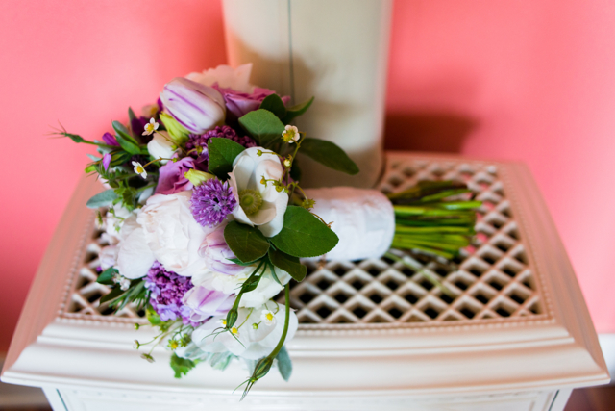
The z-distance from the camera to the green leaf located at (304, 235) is 48.1 cm.
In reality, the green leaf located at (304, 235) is 4.9 cm wide.
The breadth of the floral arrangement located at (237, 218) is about 30.1 cm.
